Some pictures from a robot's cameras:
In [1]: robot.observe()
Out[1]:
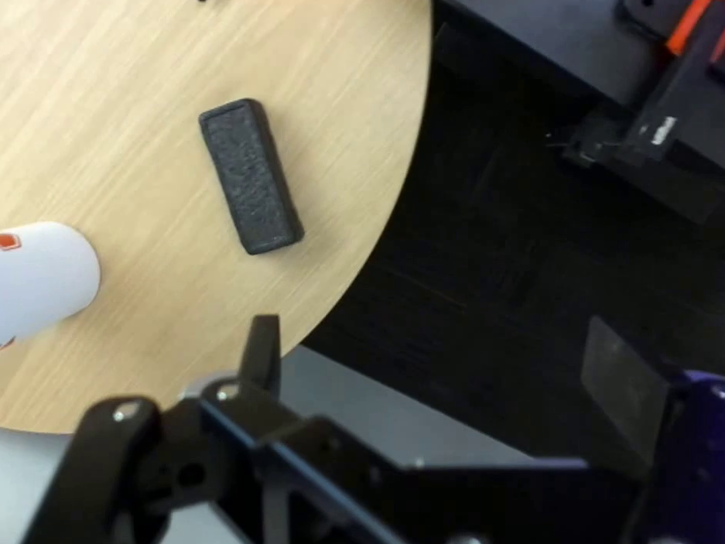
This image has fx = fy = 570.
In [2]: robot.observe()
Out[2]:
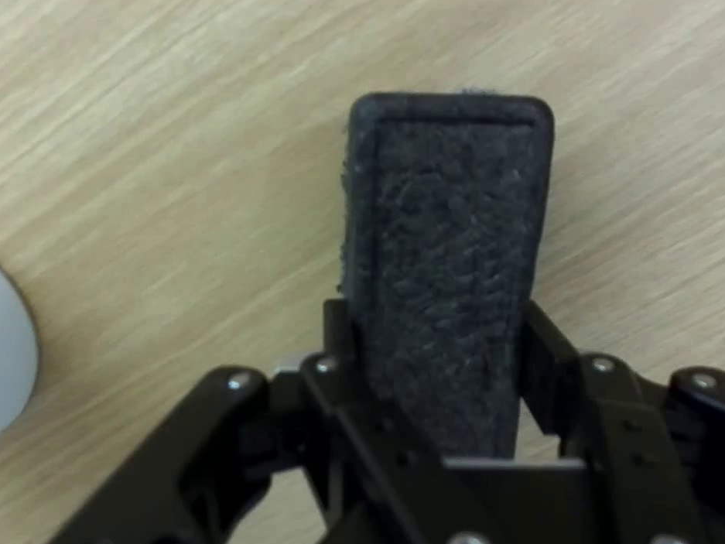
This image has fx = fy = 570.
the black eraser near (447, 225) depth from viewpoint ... 0.14 m.
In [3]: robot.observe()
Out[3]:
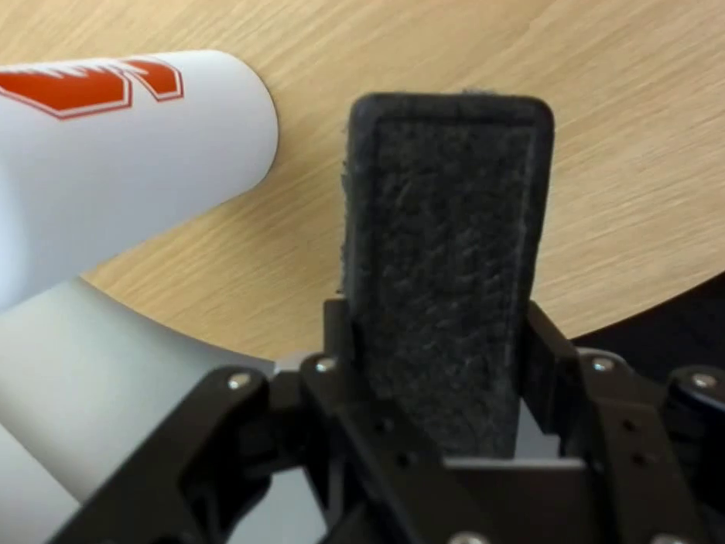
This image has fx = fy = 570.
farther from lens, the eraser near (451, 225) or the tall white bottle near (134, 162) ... The tall white bottle.
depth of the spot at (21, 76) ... 0.20 m.
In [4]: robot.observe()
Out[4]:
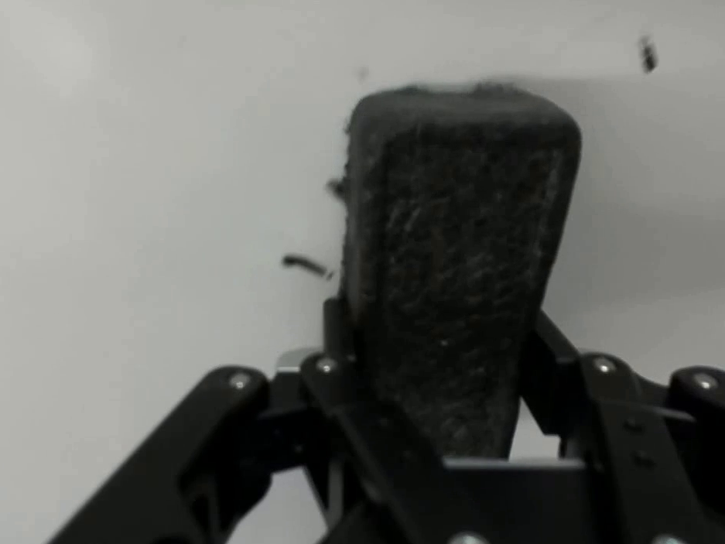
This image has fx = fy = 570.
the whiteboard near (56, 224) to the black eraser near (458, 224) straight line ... 0.12 m.
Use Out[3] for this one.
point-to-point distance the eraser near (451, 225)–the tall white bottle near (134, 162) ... 0.15 m.
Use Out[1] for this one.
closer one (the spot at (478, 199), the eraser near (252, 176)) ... The eraser near (252, 176).
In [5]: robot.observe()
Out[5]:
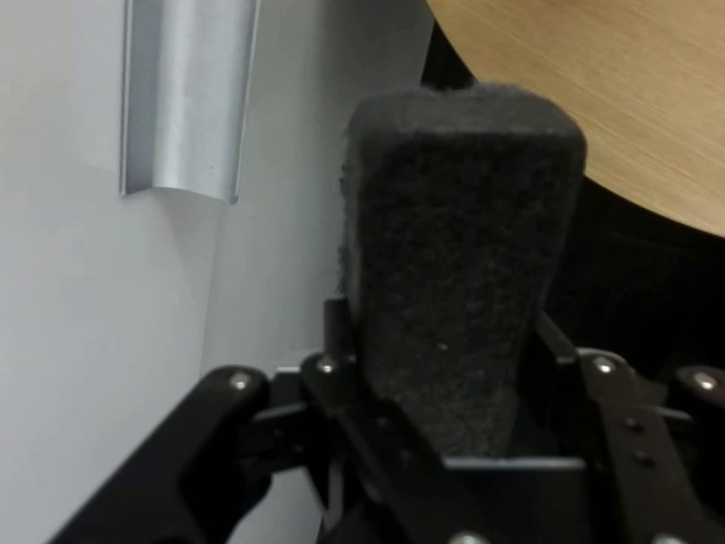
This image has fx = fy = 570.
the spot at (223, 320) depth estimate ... 0.51 m.
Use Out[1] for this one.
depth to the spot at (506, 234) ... 1.30 m.
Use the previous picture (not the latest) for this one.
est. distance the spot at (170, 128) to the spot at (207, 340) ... 0.08 m.
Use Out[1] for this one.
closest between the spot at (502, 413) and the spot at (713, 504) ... The spot at (713, 504).
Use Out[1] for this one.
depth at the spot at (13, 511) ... 0.50 m.
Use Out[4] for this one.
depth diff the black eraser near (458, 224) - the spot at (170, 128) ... -0.02 m.
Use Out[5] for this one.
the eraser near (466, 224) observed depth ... 0.13 m.
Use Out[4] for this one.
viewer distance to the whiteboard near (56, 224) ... 0.16 m.
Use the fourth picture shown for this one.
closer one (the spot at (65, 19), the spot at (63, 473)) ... The spot at (65, 19).
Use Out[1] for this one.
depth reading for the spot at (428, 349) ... 1.37 m.
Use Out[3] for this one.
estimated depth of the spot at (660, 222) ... 0.30 m.
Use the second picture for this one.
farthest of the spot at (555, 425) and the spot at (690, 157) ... The spot at (690, 157).
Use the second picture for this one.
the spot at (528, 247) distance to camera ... 0.15 m.
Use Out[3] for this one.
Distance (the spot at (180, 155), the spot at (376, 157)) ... 0.15 m.
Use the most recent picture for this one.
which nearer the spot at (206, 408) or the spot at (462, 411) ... The spot at (206, 408).
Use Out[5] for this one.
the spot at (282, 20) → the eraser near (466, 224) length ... 0.43 m.
